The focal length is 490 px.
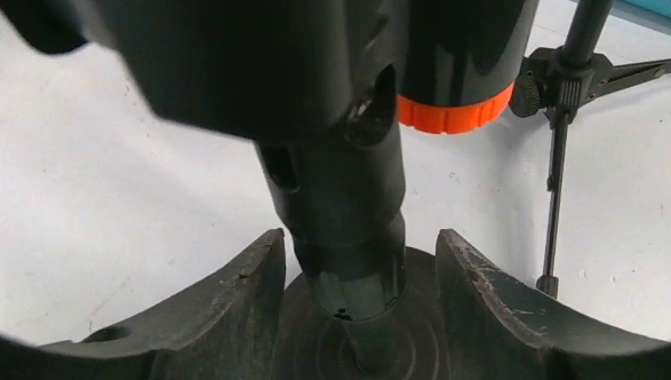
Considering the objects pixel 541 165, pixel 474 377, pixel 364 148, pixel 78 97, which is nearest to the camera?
pixel 364 148

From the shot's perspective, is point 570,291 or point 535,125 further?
point 535,125

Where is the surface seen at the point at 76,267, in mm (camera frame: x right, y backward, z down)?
(-136, -267, 40)

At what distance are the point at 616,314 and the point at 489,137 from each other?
0.365 feet

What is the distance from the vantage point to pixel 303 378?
21.2cm

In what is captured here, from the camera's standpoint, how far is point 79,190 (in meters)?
0.293

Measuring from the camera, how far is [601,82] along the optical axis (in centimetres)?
25.2

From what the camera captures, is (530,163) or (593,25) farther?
(530,163)

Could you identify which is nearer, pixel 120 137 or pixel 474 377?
pixel 474 377

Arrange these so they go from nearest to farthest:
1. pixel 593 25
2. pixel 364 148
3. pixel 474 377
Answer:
pixel 364 148 → pixel 474 377 → pixel 593 25

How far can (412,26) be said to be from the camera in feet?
0.293

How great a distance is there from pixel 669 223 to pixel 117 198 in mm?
295

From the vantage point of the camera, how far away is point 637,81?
0.261m

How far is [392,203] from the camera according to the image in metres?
0.087

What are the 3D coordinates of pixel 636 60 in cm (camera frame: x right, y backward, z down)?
(18.6, -29.0, -8.0)

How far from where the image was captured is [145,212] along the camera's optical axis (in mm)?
279

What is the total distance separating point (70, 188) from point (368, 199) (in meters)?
0.267

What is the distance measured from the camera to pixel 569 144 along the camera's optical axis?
264 mm

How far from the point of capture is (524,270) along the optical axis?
0.233 m

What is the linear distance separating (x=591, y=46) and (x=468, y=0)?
0.567 feet

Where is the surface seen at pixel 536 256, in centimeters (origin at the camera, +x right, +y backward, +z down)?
(9.8, -23.5, 3.3)

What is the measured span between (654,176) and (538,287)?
9.5 cm

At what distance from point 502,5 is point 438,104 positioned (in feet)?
0.079
